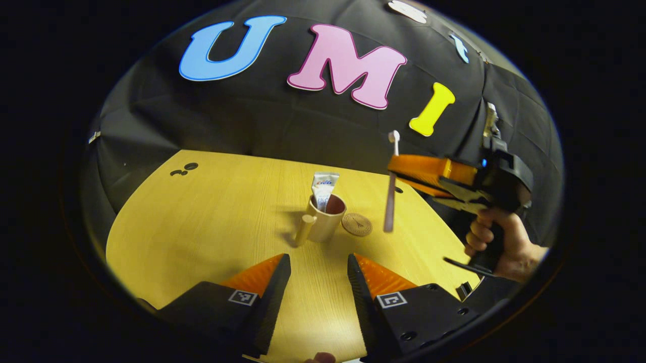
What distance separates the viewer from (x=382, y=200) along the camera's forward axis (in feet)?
1.87

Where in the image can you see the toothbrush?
(391, 189)

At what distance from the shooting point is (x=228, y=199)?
0.37 metres

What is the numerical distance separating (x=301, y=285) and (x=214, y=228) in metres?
0.23

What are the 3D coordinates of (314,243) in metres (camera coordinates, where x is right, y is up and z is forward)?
(-0.017, -0.144, 0.340)

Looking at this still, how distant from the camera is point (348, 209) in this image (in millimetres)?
476

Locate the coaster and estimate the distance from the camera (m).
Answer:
(356, 224), 0.424 m

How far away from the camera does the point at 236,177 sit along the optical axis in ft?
1.52

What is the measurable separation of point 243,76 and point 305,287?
2.089 feet

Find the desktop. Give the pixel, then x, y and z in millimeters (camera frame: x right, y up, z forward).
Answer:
(212, 222), at (-250, -93, 300)

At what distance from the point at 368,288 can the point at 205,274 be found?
11.16 inches

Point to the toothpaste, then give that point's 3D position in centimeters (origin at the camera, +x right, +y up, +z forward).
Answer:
(323, 187), at (0.2, -0.3, 31.0)

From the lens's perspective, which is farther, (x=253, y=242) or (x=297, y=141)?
(x=297, y=141)

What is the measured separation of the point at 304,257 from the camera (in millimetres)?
299

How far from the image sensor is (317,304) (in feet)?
0.70

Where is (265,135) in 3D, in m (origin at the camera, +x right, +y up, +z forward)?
(-0.206, 0.208, 0.537)

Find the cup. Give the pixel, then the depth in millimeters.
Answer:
[325, 222], 305 millimeters

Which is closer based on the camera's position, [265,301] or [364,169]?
[265,301]

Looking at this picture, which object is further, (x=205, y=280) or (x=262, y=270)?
(x=205, y=280)

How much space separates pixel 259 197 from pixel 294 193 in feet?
0.36

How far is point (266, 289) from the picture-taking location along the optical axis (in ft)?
0.27

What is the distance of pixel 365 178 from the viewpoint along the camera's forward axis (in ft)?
2.27
